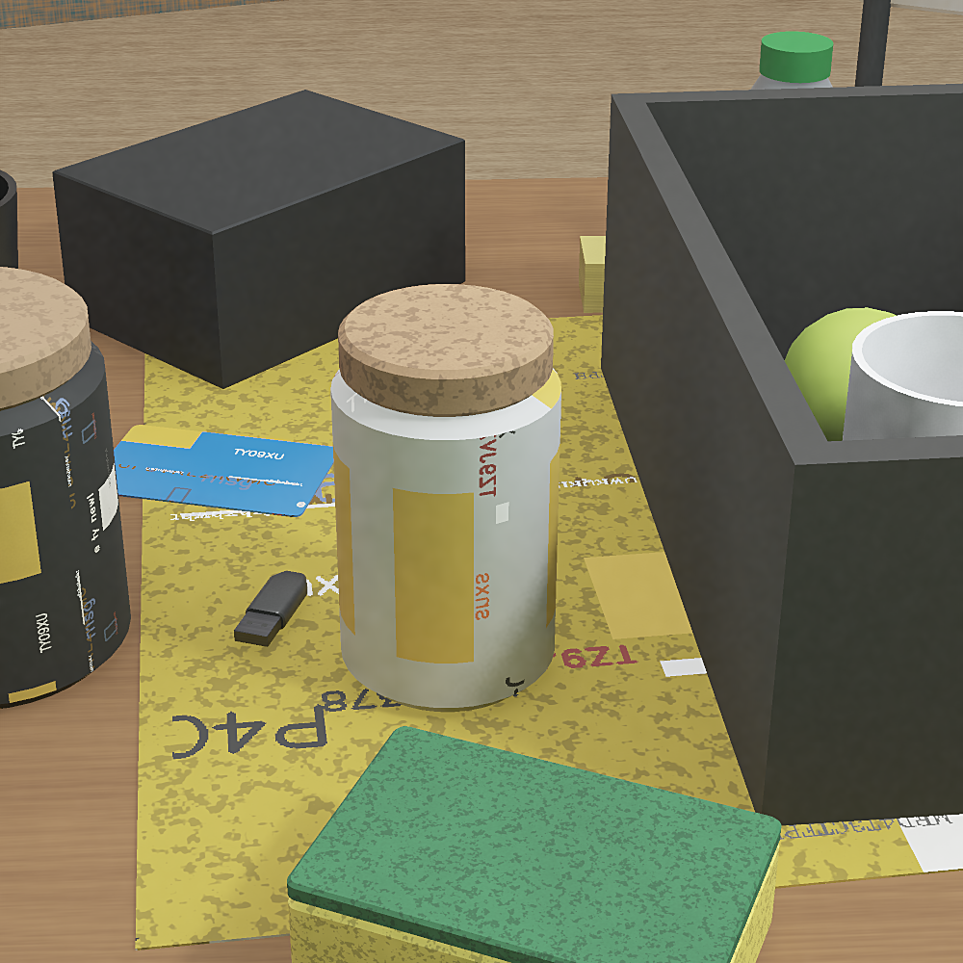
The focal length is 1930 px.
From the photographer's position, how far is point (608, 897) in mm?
482

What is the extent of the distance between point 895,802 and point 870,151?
30.9 cm

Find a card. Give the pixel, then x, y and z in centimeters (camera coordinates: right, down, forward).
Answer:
[220, 470], at (-10.0, -0.4, 73.9)

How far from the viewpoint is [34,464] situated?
0.569 meters

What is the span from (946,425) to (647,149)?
176mm

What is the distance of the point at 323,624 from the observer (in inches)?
25.57

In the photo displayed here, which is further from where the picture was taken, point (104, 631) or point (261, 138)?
point (261, 138)

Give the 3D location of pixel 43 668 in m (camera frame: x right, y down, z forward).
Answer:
(-0.136, 0.058, 0.601)

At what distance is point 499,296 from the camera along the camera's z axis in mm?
590

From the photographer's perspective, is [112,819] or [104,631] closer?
[112,819]

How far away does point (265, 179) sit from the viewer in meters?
0.816

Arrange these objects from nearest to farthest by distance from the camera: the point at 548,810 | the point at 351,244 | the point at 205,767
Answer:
the point at 548,810
the point at 205,767
the point at 351,244

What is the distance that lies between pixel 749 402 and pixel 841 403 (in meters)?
0.156

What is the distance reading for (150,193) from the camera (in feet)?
2.630

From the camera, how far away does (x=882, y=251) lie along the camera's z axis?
79.2 centimetres

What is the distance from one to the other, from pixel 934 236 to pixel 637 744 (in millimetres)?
301

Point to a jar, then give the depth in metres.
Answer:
(446, 494), 0.561 metres

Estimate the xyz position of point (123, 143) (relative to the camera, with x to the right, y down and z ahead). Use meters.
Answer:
(-0.614, -0.580, 3.321)

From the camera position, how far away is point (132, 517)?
71.1cm
